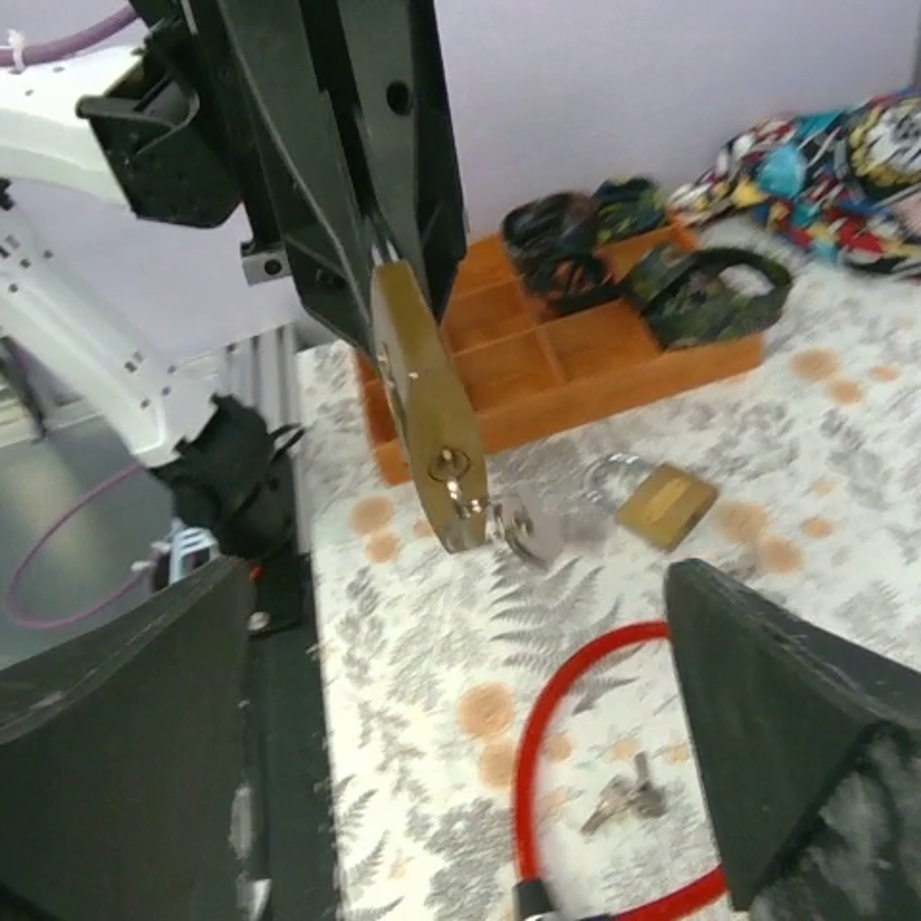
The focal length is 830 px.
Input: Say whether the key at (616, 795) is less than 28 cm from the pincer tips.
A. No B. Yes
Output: A
